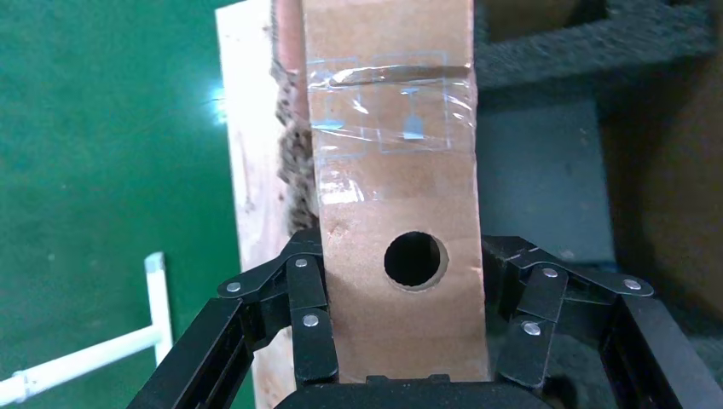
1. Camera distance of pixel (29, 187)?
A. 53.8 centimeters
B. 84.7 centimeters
A
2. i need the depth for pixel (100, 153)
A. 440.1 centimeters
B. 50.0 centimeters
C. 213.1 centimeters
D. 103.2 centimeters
B
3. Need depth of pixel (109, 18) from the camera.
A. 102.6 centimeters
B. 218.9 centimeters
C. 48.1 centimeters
C
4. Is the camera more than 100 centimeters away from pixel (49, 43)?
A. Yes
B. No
B
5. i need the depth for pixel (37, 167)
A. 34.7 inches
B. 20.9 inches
B
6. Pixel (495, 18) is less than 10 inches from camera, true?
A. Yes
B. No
B
